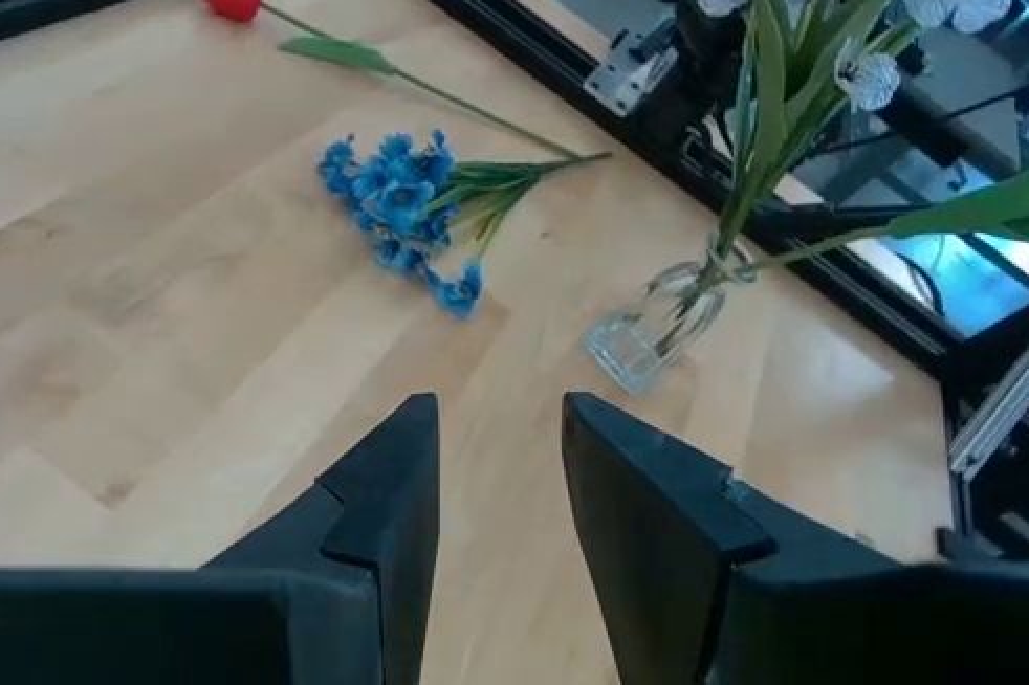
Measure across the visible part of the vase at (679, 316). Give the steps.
True span ≈ 4.5 cm
Edges: (648, 285), (698, 335)
Span in the image = √((698 - 648)² + (335 - 285)²) = 71 px
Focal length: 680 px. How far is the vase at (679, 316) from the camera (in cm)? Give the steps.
Depth = focal length × true span / span in the image = 680 × 4.5 / 71 = 43.1 cm
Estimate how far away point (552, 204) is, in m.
0.55
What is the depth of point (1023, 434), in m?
0.63
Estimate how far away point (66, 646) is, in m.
0.04
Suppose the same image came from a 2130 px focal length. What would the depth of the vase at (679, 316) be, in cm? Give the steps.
Depth = focal length × true span / span in the image = 2130 × 4.5 / 71 = 135.0 cm
